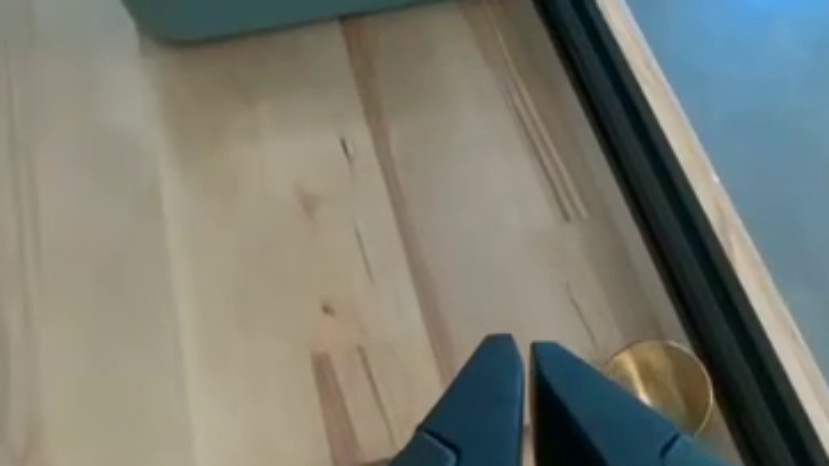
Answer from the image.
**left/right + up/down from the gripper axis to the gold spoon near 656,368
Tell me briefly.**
Move the gripper 5.6 centimeters right and 8.2 centimeters down.

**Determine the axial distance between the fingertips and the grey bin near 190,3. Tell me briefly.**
Looks like 22.4 centimeters.

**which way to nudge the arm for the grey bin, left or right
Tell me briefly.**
Left, I think.

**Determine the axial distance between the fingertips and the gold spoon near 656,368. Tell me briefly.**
The gold spoon near 656,368 is 13.8 centimeters ahead.

